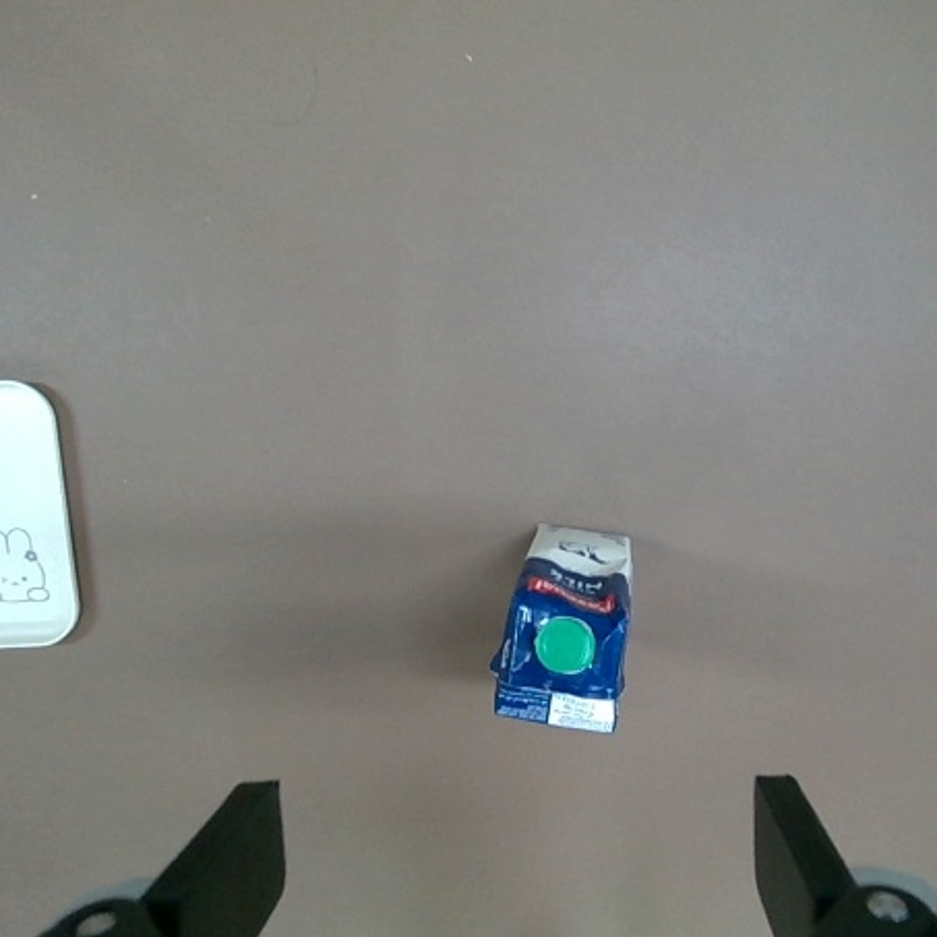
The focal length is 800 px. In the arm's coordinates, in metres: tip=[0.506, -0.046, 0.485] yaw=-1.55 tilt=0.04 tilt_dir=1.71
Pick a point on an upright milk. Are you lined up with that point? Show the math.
Upright milk: pixel (567, 656)
Spot straight below the gripper: (579, 499)
Offset right in the picture ≈ -0.001 m
Offset up in the picture ≈ -0.064 m
Picture right, in the arm's axes = (cos(yaw), sin(yaw)) = (cos(-1.55), sin(-1.55)) = (0.021, -1.000)
Picture up, in the arm's axes = (-sin(yaw), cos(yaw)) = (1.000, 0.021)
Move = offset right × picture right + offset up × picture up = -0.001 × (0.021, -1.000) + (-0.064) × (1.000, 0.021) = (-0.064, 0.000) m
New position = tip + move = (0.506, -0.046) + (-0.064, 0.000) = (0.442, -0.046) m
Distance to move = √((-0.064)² + 0.000²) = 0.064 m
Lined up (within 0.02 m)? 0.064 ≥ 0.02, so no
